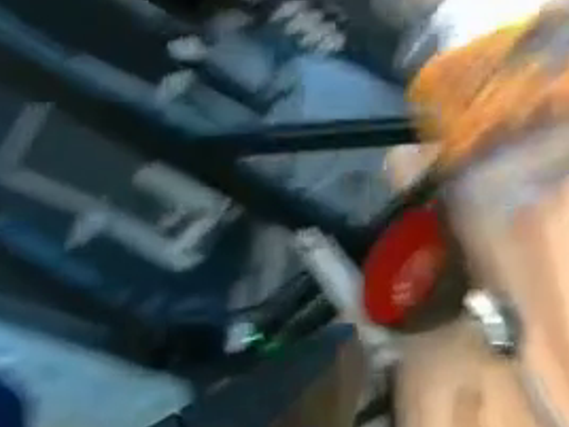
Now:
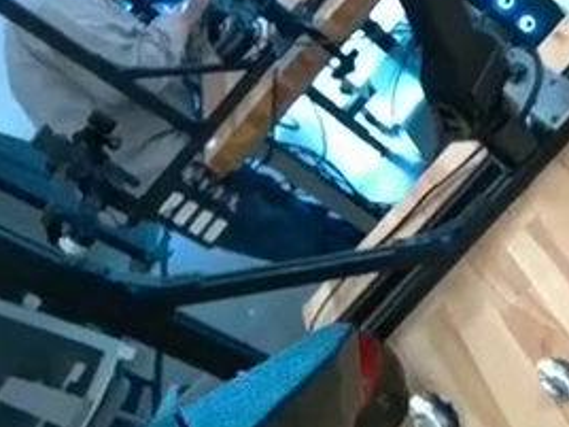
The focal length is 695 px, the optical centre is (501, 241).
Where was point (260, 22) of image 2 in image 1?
out of view
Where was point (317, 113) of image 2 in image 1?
out of view
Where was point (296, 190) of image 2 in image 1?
hidden
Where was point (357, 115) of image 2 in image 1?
out of view
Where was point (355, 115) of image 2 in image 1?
out of view
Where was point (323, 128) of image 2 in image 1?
out of view
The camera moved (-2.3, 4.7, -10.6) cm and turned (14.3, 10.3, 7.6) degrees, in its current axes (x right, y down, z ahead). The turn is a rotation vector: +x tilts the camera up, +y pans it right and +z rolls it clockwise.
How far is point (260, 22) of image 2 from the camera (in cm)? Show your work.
Same point in image 1: out of view, so can't triangulate
Estimated depth ≈ 162.8 cm
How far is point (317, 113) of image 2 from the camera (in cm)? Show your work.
Same point in image 1: out of view, so can't triangulate
Estimated depth ≈ 274.9 cm
